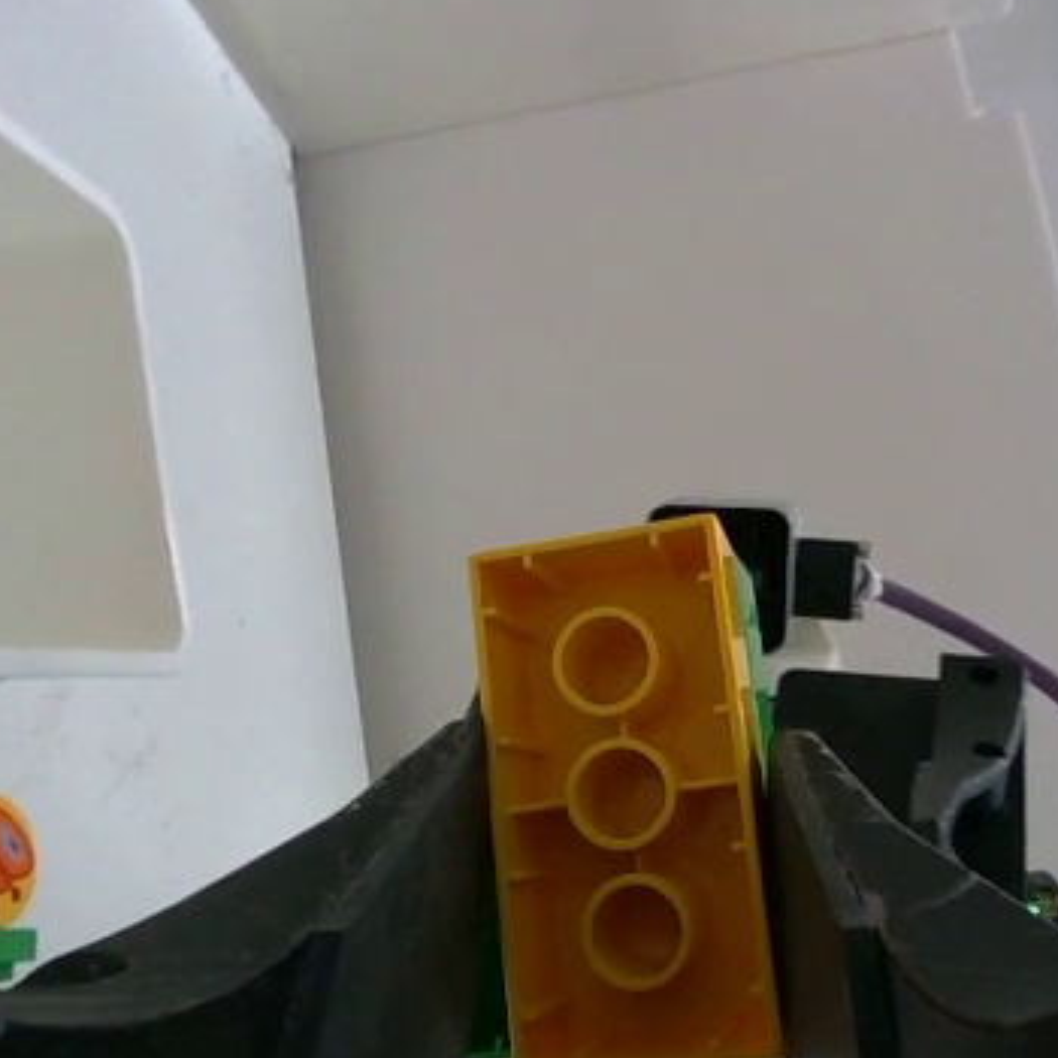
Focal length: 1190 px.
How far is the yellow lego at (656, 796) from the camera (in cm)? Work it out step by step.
Actual span ≈ 2.9 cm
Edges: (494, 810), (753, 788)
Span in pixels = √((753 − 494)² + (810 − 788)²) = 260 px
Distance = focal length × actual span ÷ span in pixels = 1190 × 2.9 ÷ 260 = 13.3 cm
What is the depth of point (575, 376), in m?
0.857
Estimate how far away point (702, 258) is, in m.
0.867
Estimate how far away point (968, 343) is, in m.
0.851
